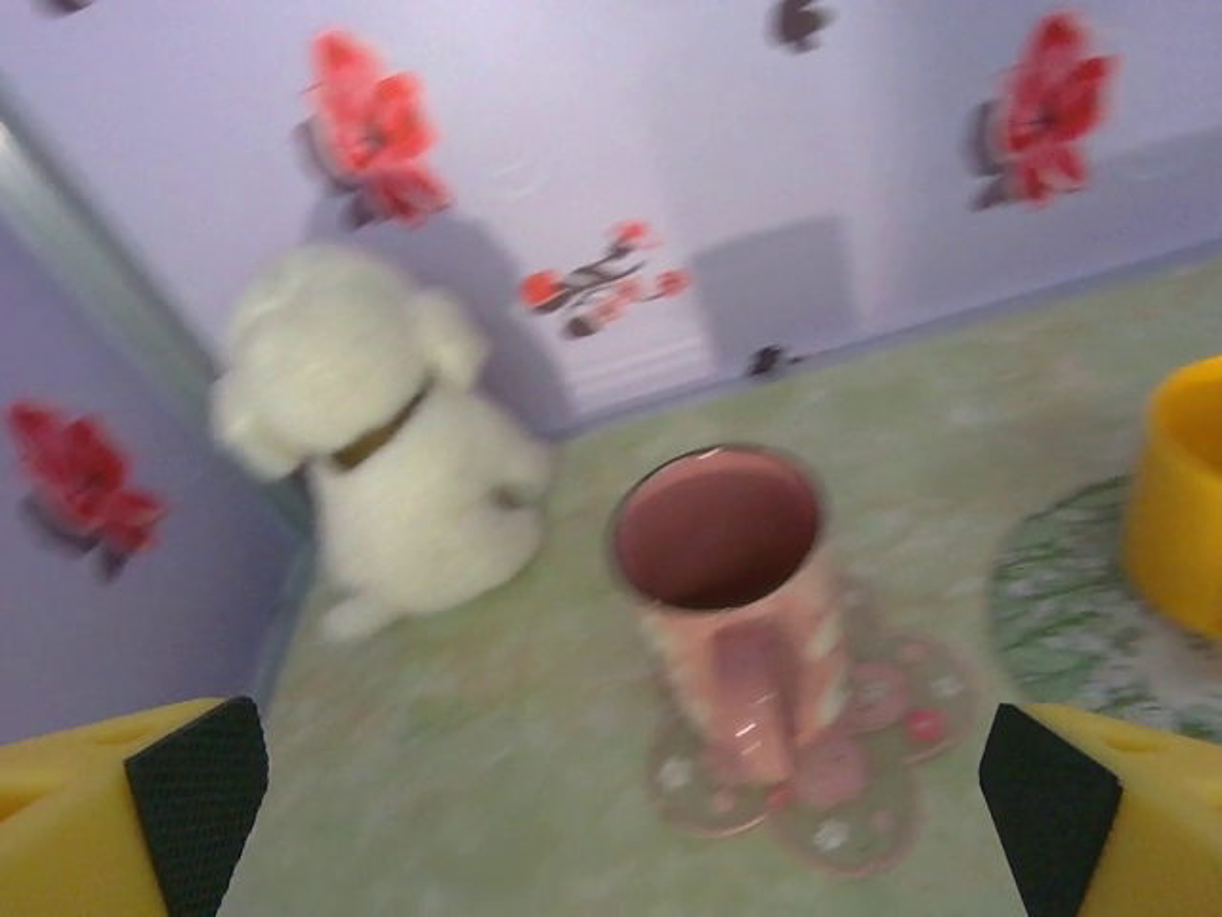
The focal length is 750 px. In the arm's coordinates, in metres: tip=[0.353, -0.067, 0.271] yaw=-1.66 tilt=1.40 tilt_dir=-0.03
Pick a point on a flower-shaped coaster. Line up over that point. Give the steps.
Flower-shaped coaster: pixel (852, 767)
Spot straight below the gripper: below the image
Offset right in the image ≈ 0.027 m
Offset up in the image ≈ 0.113 m
Image right, in the arm's axes = (cos(yaw), sin(yaw)) = (cos(-1.66), sin(-1.66)) = (-0.089, -0.996)
Image up, in the arm's axes = (-sin(yaw), cos(yaw)) = (0.996, -0.089)
Move = offset right × image right + offset up × image up = 0.027 × (-0.089, -0.996) + 0.113 × (0.996, -0.089) = (0.110, -0.037) m
Goal = tip + move = (0.353, -0.067) + (0.110, -0.037) = (0.463, -0.104) m
Distance to move = √(0.110² + (-0.037)²) = 0.116 m
Lined up already (within 0.02 m)? 0.116 ≥ 0.02, so no
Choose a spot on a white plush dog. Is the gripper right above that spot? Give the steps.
White plush dog: pixel (373, 447)
Spot straight below the gripper: below the image
Offset right in the image ≈ -0.192 m
Offset up in the image ≈ 0.276 m
Image right, in the arm's axes = (cos(yaw), sin(yaw)) = (cos(-1.66), sin(-1.66)) = (-0.089, -0.996)
Image up, in the arm's axes = (-sin(yaw), cos(yaw)) = (0.996, -0.089)
Move = offset right × image right + offset up × image up = -0.192 × (-0.089, -0.996) + 0.276 × (0.996, -0.089) = (0.292, 0.167) m
Goal = tip + move = (0.353, -0.067) + (0.292, 0.167) = (0.645, 0.100) m
Distance to move = √(0.292² + 0.167²) = 0.336 m
Lined up (within 0.02 m)? 0.336 ≥ 0.02, so no
